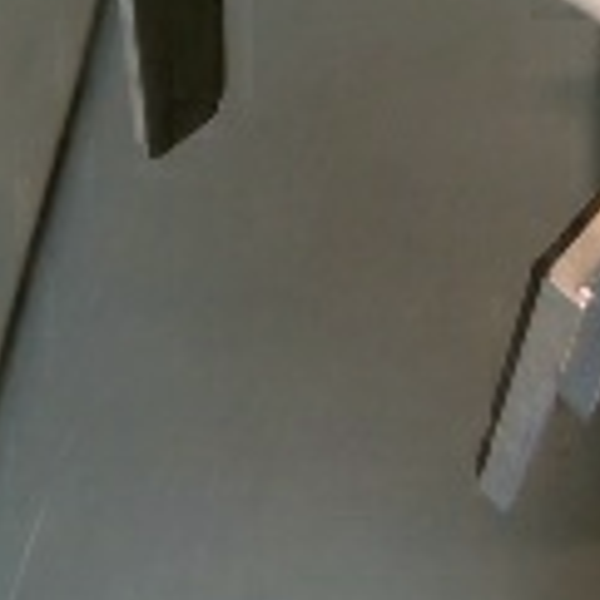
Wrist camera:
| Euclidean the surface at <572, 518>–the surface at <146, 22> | 14.8 centimeters. |
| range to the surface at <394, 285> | 25.9 centimeters. |
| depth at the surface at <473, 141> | 27.5 centimeters. |
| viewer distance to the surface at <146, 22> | 15.5 centimeters. |
